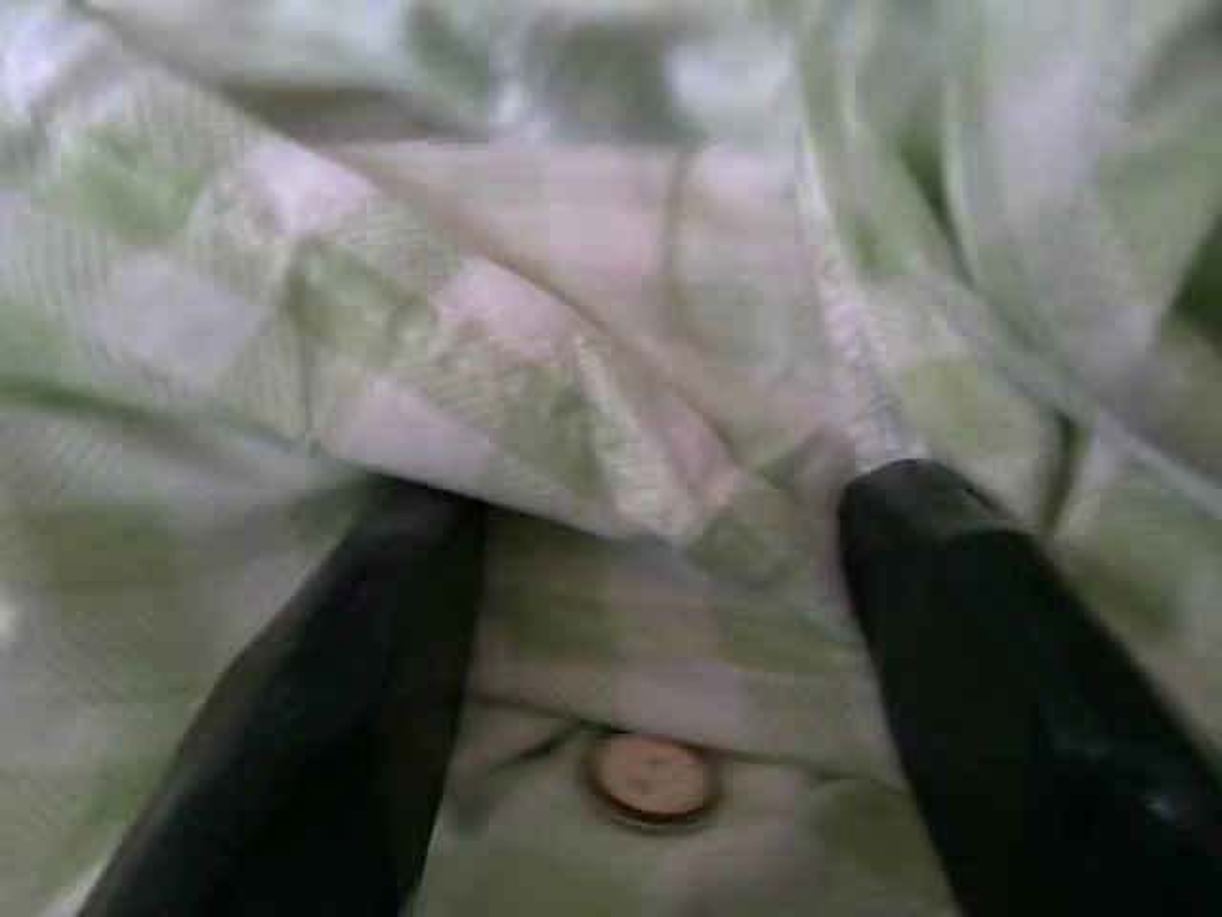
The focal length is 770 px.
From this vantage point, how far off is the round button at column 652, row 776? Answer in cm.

8.7 centimeters.

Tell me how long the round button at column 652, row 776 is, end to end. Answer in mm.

15 millimeters.

